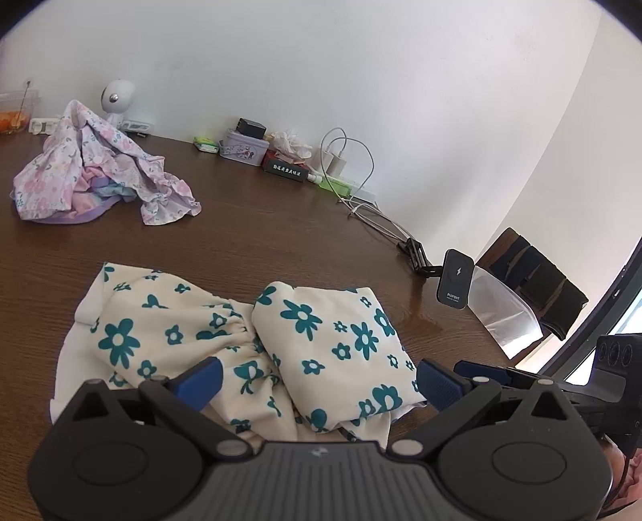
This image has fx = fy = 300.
What depth does the camera see pixel (x=353, y=205) at? Tell me briefly.
=> Pixel (x=353, y=205) appears at a camera distance of 73.8cm.
Is the camera closer to pixel (x=247, y=201) than to pixel (x=173, y=346)? True or false?
=> false
Please compare pixel (x=548, y=120) and pixel (x=350, y=311) and say which is nearer to the camera. Tell me briefly.
=> Of the two, pixel (x=548, y=120) and pixel (x=350, y=311), the one nearest the camera is pixel (x=350, y=311).
Estimate depth: pixel (x=356, y=358). Tell me briefly.
=> From the lens, pixel (x=356, y=358) is about 21.7cm away.
please estimate depth for pixel (x=361, y=107)
Tell me briefly.
=> Along the camera's viewing axis, pixel (x=361, y=107) is 70.8cm out.
